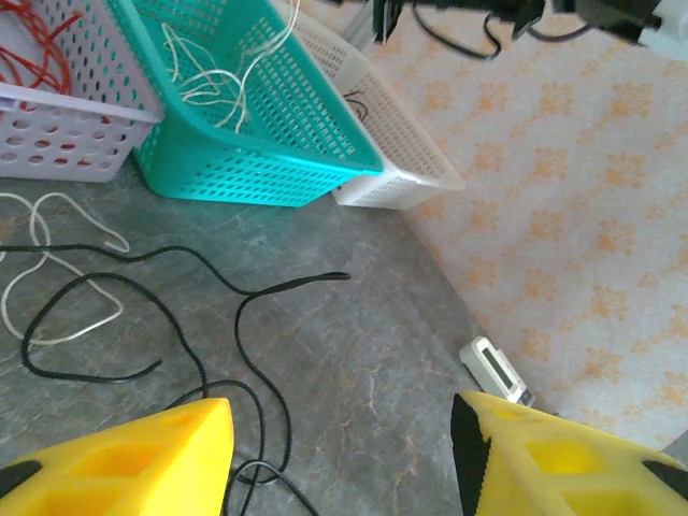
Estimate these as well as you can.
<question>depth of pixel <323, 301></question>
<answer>About 43.2 centimetres</answer>
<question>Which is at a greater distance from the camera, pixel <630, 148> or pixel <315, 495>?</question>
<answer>Pixel <630, 148></answer>
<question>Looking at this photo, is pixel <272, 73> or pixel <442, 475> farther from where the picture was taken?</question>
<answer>Pixel <272, 73></answer>
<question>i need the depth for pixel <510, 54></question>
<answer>About 65.4 centimetres</answer>
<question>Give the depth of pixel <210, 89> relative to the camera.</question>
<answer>About 53.1 centimetres</answer>
